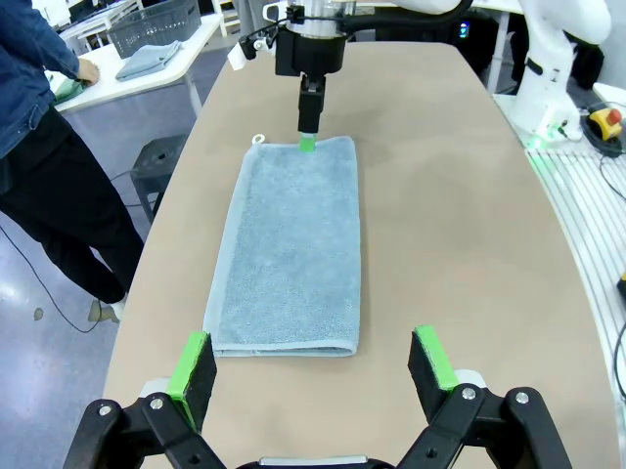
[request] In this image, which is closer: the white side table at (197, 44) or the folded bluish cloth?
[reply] the folded bluish cloth
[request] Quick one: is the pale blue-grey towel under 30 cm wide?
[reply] yes
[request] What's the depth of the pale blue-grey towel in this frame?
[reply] ~44.5 cm
